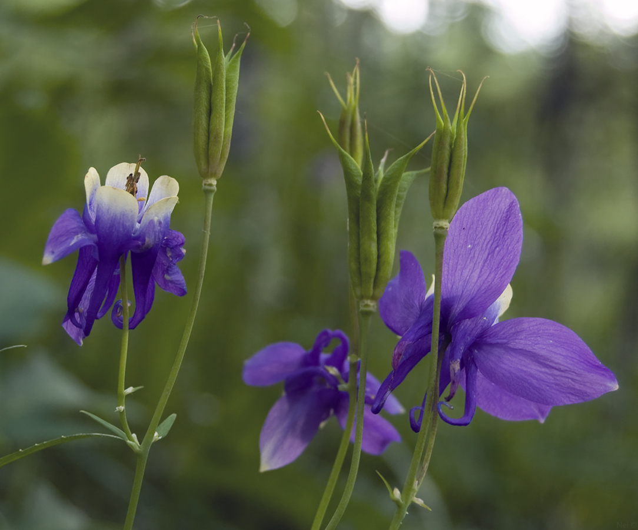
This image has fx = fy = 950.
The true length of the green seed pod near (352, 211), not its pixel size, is 2.9 cm.
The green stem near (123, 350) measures 0.1 cm across.
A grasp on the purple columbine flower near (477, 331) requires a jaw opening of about 3.3 cm.
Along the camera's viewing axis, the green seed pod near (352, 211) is 14.3 cm out.
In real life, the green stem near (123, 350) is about 2.7 cm long.
